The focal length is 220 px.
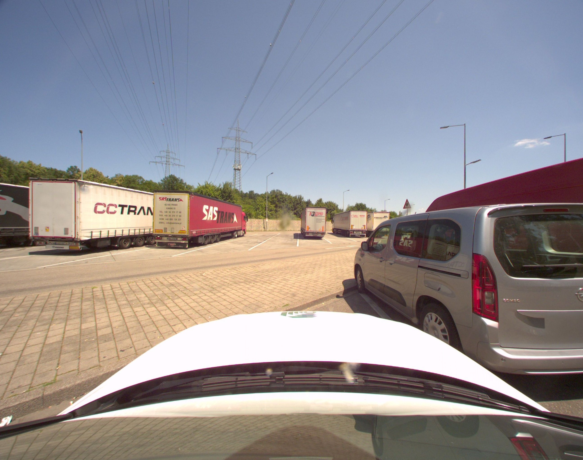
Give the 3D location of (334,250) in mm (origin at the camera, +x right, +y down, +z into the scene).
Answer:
(2607, 1445, 14464)

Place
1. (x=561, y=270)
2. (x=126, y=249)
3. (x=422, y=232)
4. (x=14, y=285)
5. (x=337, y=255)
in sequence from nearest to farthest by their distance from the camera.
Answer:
(x=561, y=270), (x=422, y=232), (x=14, y=285), (x=337, y=255), (x=126, y=249)

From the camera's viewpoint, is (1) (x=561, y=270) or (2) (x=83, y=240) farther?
(2) (x=83, y=240)

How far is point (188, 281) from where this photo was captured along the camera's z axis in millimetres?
5752

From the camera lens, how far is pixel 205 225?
1759cm

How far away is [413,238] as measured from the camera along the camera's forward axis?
3081 millimetres

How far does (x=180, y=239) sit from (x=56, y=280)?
8.91 metres

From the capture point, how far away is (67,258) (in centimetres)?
1102

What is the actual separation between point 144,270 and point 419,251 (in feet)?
28.9

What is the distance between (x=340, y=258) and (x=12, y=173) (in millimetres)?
117052

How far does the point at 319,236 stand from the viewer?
2921 centimetres

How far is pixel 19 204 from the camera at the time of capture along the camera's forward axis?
13962 mm

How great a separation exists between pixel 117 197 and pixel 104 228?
2.10 meters

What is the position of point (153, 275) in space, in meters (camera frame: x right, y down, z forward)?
(-4.56, 1.47, 6.97)

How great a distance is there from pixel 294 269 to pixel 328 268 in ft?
3.93

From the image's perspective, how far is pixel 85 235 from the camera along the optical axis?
11850 mm

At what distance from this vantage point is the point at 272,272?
6945 millimetres

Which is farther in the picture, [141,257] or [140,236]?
[140,236]

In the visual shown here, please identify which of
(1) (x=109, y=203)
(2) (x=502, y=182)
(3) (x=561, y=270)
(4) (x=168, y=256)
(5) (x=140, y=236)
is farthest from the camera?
(5) (x=140, y=236)

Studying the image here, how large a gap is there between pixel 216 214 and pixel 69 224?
9.62m

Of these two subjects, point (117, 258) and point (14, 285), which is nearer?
point (14, 285)

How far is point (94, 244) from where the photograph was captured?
12690mm

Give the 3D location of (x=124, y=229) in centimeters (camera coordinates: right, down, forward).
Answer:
(-1134, 6, 1444)
